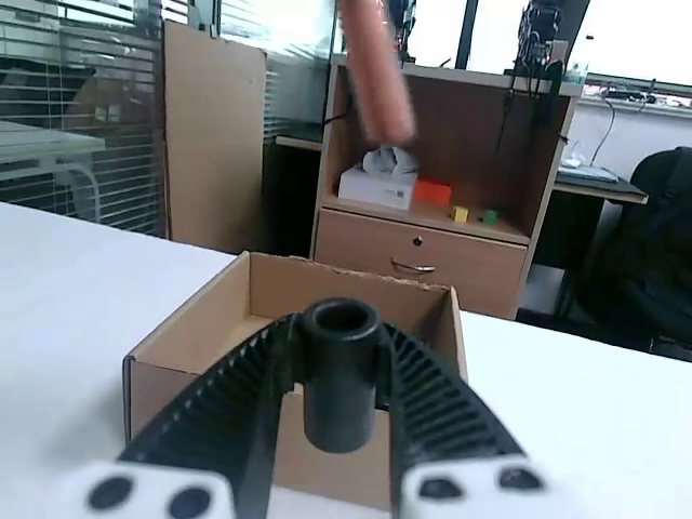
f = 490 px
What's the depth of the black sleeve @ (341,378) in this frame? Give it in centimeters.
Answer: Somewhere near 11.2cm.
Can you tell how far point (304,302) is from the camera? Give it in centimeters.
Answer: 34.2cm, roughly.
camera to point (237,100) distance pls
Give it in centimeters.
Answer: Close to 111.8cm.
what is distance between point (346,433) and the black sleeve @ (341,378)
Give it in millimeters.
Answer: 18mm
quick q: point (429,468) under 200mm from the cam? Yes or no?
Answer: yes
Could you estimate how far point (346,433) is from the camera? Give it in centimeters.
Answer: Somewhere near 12.1cm.
